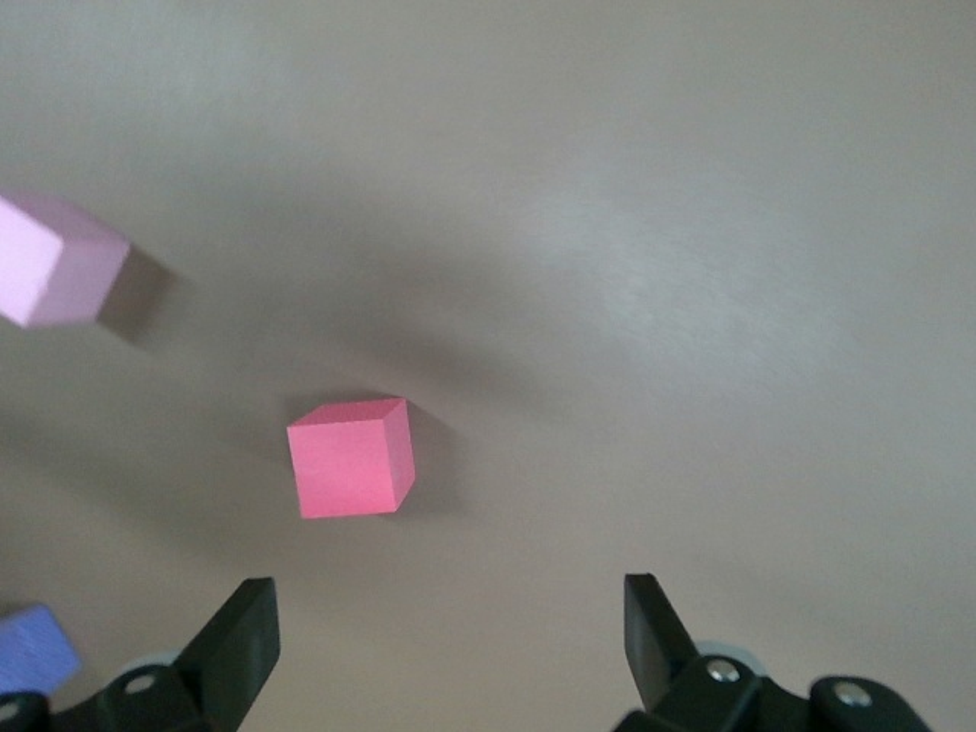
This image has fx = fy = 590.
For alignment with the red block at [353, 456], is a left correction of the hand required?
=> yes
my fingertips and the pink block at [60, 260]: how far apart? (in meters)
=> approx. 0.334 m
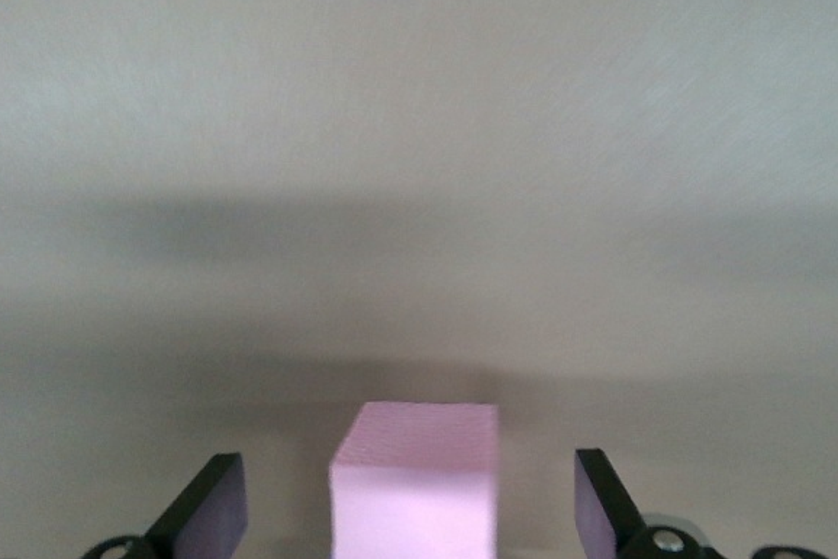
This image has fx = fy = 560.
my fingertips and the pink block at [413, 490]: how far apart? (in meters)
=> approx. 0.024 m
